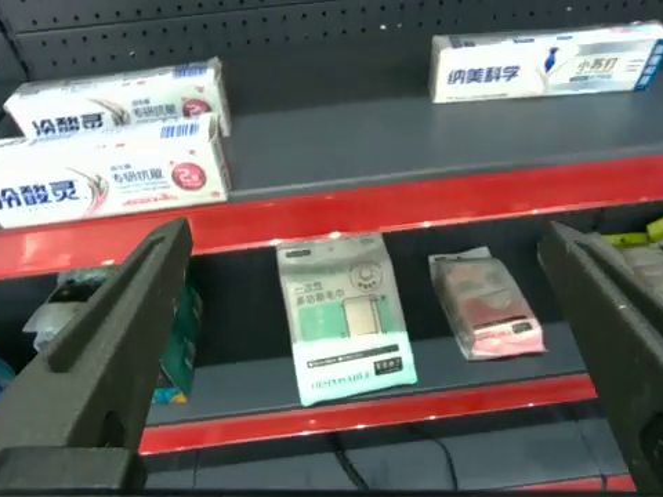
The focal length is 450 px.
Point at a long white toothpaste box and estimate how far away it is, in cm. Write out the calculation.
Pixel: (518, 64)
Endpoints: (549, 32), (554, 94)
Apparent size = sqrt((554 - 549)^2 + (94 - 32)^2) = 62 px
True size ≈ 6.0 cm
Distance from the camera = focal length * true size / apparent size = 450 * 6.0 / 62 = 43.5 cm
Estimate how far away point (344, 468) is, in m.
0.990
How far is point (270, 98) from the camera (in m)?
0.504
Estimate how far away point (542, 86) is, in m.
0.448
